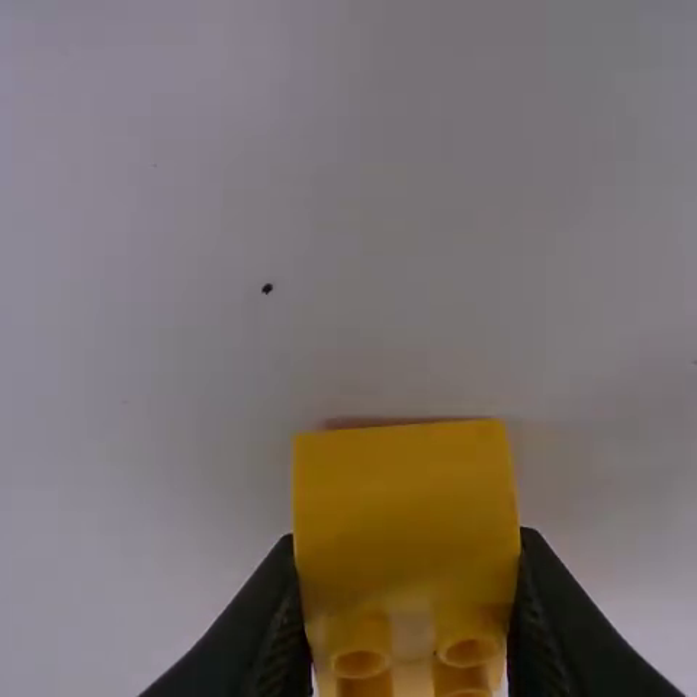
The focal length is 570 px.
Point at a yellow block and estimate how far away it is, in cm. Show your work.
Pixel: (404, 508)
Edge pixels: (296, 558), (517, 558)
Apparent span = 517 - 296 = 221 px
True span ≈ 3.1 cm
Distance = focal length · true span / apparent span = 570 · 3.1 / 221 = 8.0 cm
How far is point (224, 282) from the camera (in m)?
0.07
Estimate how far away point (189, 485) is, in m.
0.10
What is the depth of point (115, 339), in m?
0.08
